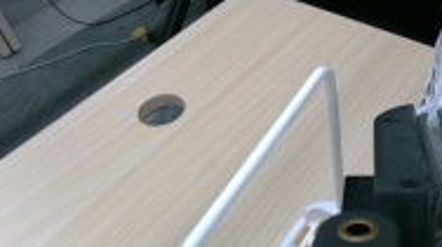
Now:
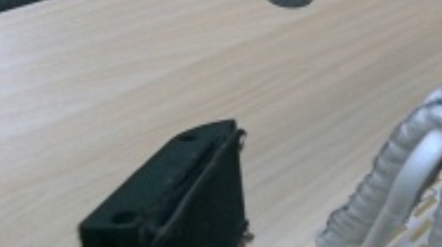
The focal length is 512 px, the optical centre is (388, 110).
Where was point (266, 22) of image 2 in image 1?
[148, 144]
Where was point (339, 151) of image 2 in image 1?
[228, 232]
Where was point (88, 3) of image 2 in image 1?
out of view
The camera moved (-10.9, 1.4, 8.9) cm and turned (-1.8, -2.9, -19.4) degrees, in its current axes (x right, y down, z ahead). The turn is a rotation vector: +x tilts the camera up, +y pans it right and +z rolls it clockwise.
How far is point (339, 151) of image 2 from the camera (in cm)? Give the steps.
In image 1: (228, 232)
Lens distortion: small
Without the rotation = (228, 232) rotated by (1.8, 2.9, 19.4) degrees = (228, 159)
Parallax in x = 228 - 339 = -111 px
Pixels from centre = 228 - 388 = -160 px
Depth = (focal length × move right - pixels from centre × move ahead) / parallax = (512 × (-10.9) - (-160) × 8.9) / (-111) = (-5580.8 - (-1424)) / (-111) = -4156.8 / (-111) = 37.4 cm
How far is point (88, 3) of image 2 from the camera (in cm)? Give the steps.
In image 1: out of view, so can't triangulate
Estimated depth ≈ 40.8 cm
